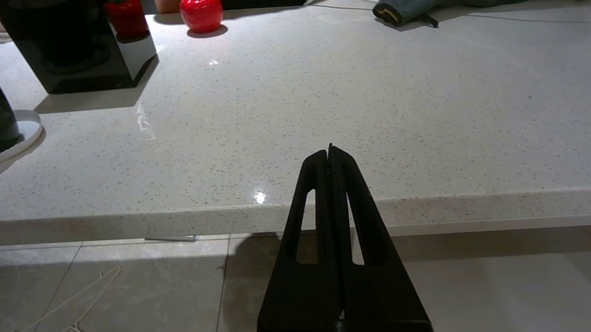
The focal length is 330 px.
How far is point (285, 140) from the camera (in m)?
0.37
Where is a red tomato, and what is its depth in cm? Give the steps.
Location: (201, 7)
Edges: (181, 14), (222, 8)
Apparent size = sqrt((222 - 181)^2 + (14 - 8)^2) = 41 px
Physical size ≈ 7.4 cm
Distance from the camera = focal length * physical size / apparent size = 330 * 7.4 / 41 = 59.6 cm
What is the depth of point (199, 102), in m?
0.44
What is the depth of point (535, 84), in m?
0.43
